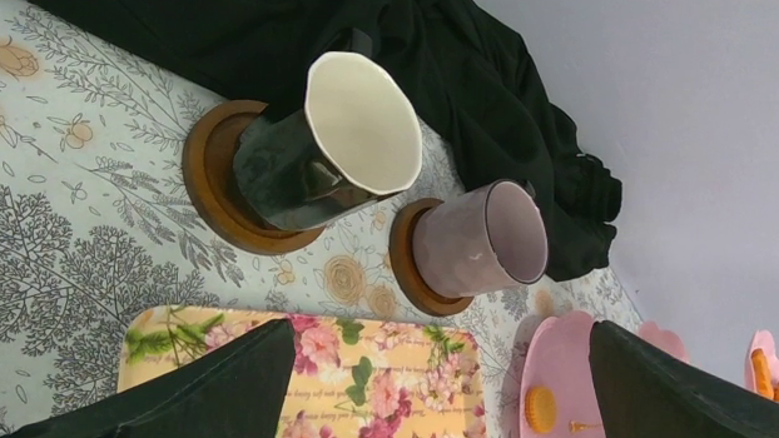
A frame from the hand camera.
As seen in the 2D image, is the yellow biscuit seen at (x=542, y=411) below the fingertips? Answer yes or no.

Yes.

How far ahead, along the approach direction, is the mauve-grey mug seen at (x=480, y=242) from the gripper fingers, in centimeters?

Around 19.6 centimeters.

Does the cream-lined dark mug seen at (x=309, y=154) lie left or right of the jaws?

Left.

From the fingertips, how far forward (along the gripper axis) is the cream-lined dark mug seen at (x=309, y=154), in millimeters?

Around 138 millimeters.

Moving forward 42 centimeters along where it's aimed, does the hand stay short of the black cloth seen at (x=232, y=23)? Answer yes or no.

No.

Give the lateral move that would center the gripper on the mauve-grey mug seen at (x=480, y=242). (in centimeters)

2.4 centimeters to the right.

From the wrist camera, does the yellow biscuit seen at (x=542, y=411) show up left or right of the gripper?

Right.

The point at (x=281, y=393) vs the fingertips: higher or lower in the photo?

Lower.

